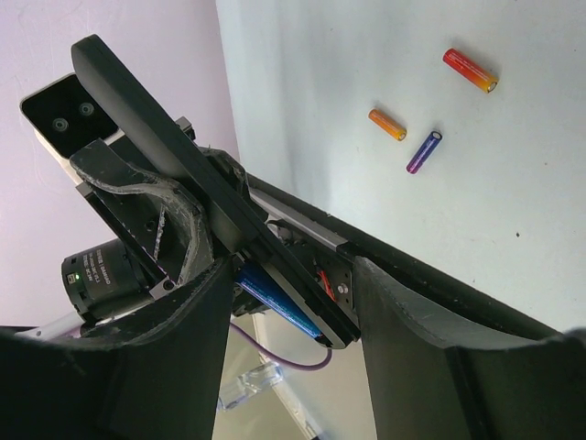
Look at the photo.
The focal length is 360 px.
The gripper's remaining advance to be level with the orange battery seen at [461, 63] is 160 millimeters.
Measured at the fingertips, my distance to the blue battery seen at [424, 151] is 199 millimeters.
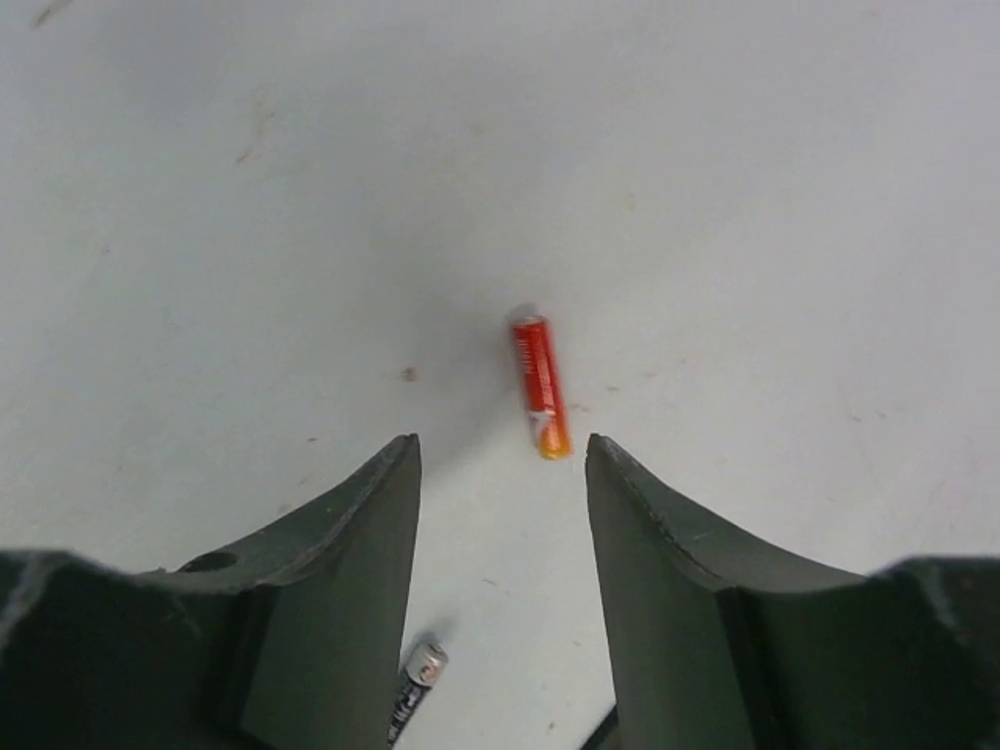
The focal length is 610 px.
The gripper's remaining advance to be level with the red-orange battery seen at [533, 335] is 40 millimeters.
Measured at the fingertips, my distance to the dark grey battery seen at [428, 660] is 74 millimeters.
